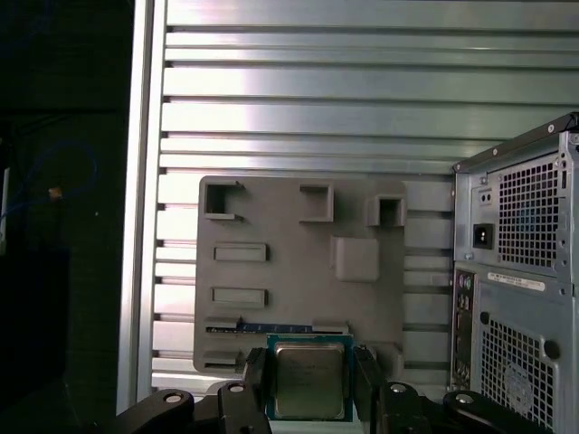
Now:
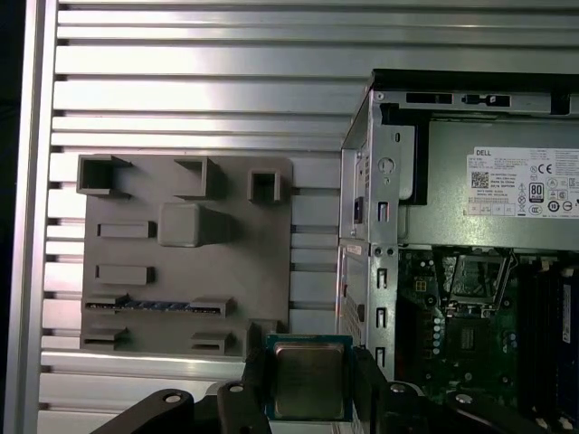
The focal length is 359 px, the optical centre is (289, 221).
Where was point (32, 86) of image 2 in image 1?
[140, 107]
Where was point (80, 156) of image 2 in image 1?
[203, 181]
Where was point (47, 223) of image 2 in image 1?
[156, 245]
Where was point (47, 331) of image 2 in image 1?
[155, 352]
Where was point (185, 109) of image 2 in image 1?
[296, 132]
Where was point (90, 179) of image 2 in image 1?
[210, 203]
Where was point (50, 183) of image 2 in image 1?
[158, 204]
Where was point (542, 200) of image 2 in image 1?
out of view
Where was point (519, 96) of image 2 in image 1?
out of view
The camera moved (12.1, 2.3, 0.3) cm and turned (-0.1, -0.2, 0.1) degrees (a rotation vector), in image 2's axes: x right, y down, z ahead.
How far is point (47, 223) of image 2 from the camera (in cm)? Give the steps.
Match in image 1: (156, 245)
Lens distortion: small
Without the rotation = (156, 245) rotated by (0.1, 0.2, -0.1) degrees = (157, 245)
Parallax in x = 157 - 47 = 110 px
Pixels from centre = 157 - 289 = -132 px
Depth = (focal length * move right - pixels from centre * move ahead) / parallax = (359 * 12.1 - (-132) * 0.3) / 110 = (4343.9 - (-39.6)) / 110 = 4383.5 / 110 = 39.9 cm
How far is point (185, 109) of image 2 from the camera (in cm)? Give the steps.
Match in image 1: (296, 132)
Lens distortion: small
Without the rotation = (296, 132) rotated by (0.1, 0.2, -0.1) degrees = (297, 131)
Parallax in x = 297 - 185 = 112 px
Pixels from centre = 297 - 289 = 8 px
Depth = (focal length * move right - pixels from centre * move ahead) / parallax = (359 * 12.1 - 8 * 0.3) / 112 = (4343.9 - 2.4) / 112 = 4341.5 / 112 = 38.8 cm
